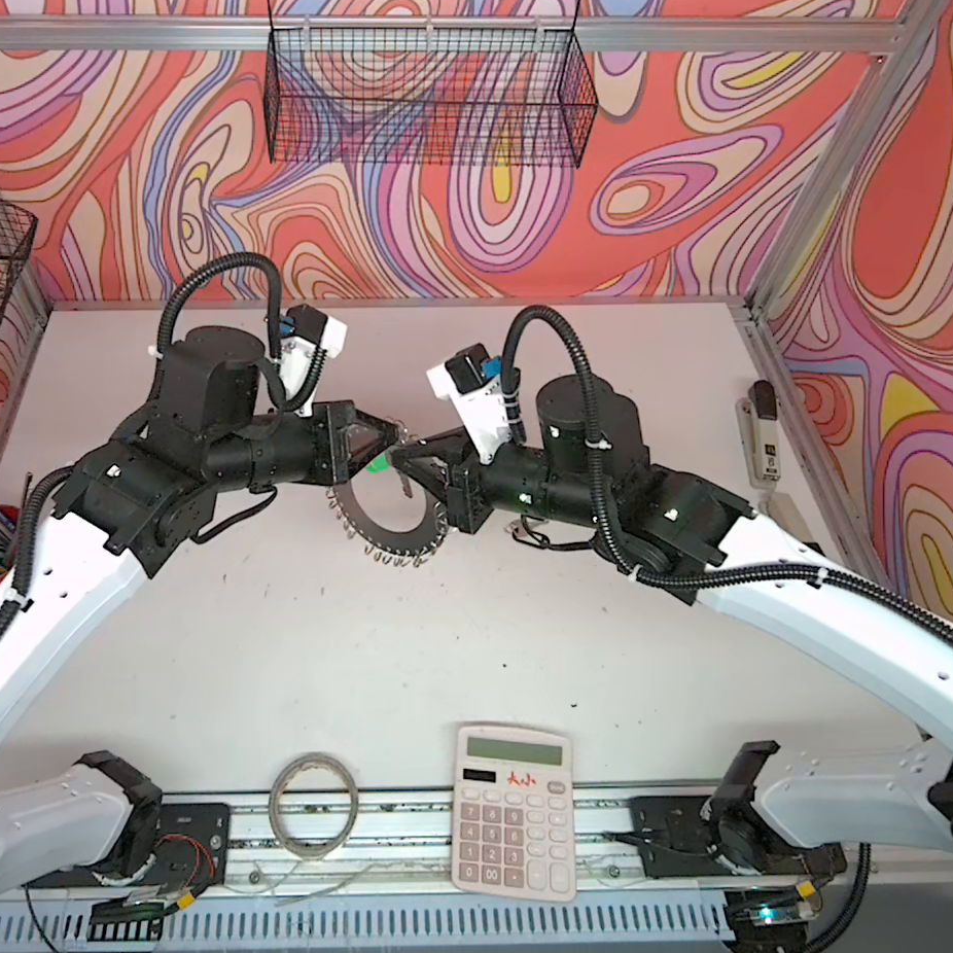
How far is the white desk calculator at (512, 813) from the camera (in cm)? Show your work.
Edges: (451, 813), (574, 813)
Real span ≈ 12.2 cm
Span in pixels = 574 - 451 = 123 px
Focal length ≈ 750 px
Distance = focal length × real span / span in pixels = 750 × 12.2 / 123 = 74.4 cm
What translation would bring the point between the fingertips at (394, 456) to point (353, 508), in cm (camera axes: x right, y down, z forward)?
-4.0, 5.8, 5.3
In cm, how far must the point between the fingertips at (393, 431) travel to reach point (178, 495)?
23.6
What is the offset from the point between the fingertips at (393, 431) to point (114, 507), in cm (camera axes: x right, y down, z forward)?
-18.3, 3.4, -20.0
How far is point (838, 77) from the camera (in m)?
0.994
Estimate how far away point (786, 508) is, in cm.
96.5
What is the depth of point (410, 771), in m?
0.787
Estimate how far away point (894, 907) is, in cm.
71.1
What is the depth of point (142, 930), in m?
0.726
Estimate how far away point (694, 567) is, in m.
0.510
